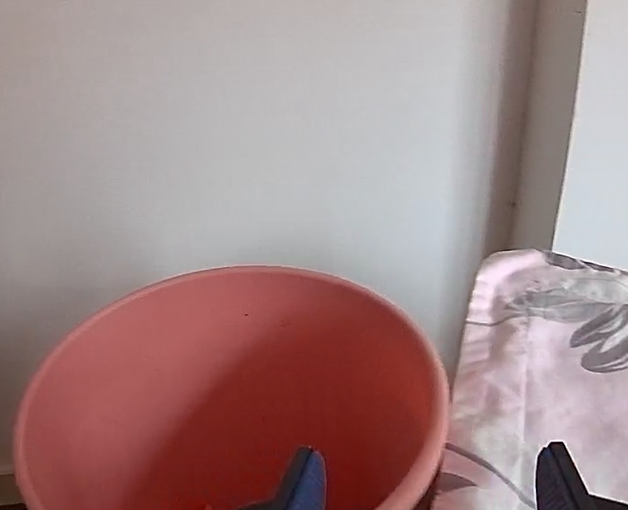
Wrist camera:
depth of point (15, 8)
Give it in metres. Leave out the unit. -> 0.510
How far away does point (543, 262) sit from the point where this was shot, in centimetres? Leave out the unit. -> 39.7
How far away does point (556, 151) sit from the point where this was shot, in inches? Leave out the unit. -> 24.5
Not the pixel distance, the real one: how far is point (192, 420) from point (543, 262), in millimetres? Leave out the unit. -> 287
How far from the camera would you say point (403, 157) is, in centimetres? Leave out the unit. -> 69.0
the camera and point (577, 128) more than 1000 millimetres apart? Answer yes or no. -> no
